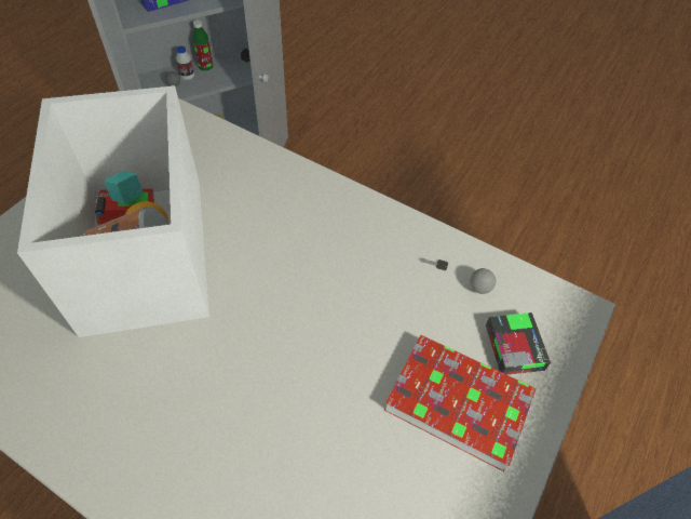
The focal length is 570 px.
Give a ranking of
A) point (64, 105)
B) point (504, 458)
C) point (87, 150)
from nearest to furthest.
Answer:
1. point (504, 458)
2. point (64, 105)
3. point (87, 150)

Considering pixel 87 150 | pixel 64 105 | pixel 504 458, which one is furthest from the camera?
pixel 87 150

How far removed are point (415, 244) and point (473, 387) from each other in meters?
0.288

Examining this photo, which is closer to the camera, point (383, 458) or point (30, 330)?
point (383, 458)

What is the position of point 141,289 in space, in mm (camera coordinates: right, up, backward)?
(-292, -43, -818)

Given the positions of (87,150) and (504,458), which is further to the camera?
(87,150)

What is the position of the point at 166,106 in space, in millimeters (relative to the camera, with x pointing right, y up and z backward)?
(-288, 247, -918)

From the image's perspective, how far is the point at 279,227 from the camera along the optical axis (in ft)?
3.364

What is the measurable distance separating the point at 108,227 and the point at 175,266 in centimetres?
12.5

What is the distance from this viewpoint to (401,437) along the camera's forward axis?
0.809 m

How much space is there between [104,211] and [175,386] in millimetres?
327

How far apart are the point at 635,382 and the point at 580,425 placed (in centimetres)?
26.7

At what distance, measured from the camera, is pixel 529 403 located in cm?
81.5

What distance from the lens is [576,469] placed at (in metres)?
1.717

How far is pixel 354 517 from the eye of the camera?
745mm

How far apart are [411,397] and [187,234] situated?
39.1cm

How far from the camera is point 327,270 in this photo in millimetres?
973

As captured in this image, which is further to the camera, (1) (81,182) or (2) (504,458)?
(1) (81,182)

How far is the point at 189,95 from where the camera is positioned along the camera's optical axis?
7.091ft

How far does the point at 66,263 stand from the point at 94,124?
0.944ft

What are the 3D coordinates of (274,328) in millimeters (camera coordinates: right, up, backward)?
(-112, -109, -905)

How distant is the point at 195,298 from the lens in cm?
86.5

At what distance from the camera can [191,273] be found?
811 mm
